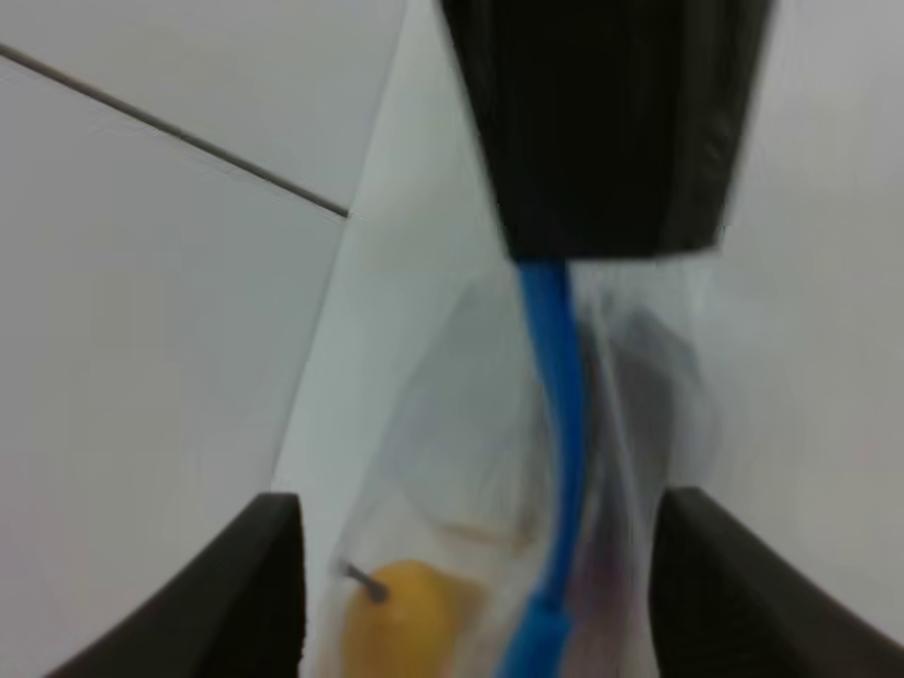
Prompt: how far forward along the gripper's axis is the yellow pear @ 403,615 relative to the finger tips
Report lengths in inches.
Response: 4.7 inches.

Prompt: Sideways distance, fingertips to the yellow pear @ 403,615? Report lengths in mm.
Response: Left by 21 millimeters.

